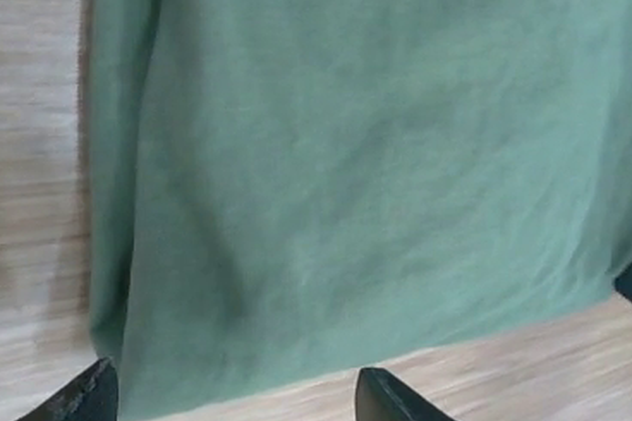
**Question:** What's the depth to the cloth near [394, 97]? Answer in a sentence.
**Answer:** The camera is separated from the cloth near [394, 97] by 18.0 cm.

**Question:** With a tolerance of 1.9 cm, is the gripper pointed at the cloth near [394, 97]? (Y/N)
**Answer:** N

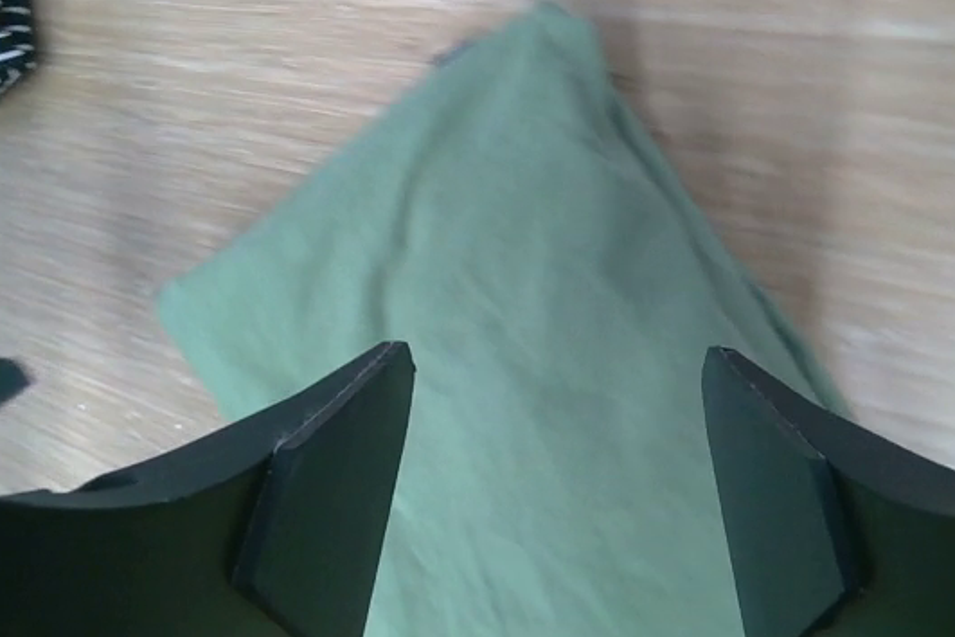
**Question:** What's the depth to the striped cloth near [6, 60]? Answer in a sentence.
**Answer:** The camera is separated from the striped cloth near [6, 60] by 34.3 cm.

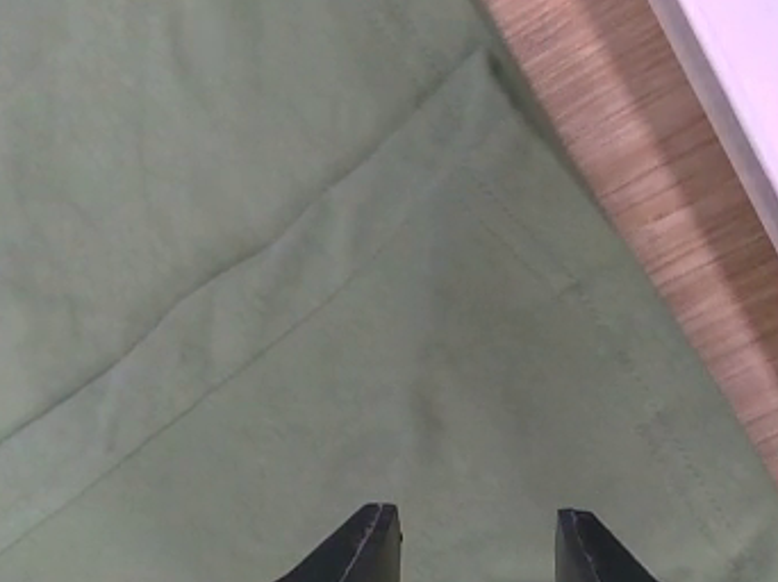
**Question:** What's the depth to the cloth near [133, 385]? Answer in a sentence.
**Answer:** The camera is separated from the cloth near [133, 385] by 26.2 cm.

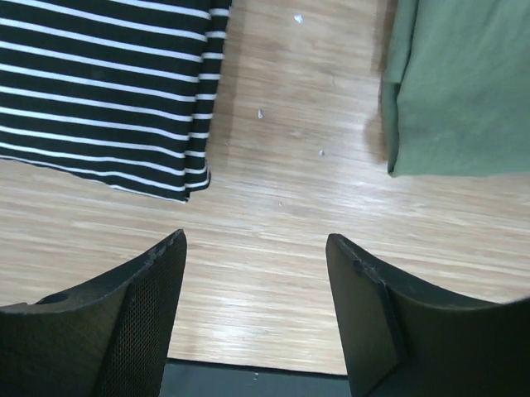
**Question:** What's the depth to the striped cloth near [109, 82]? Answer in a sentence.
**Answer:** The camera is separated from the striped cloth near [109, 82] by 15.2 cm.

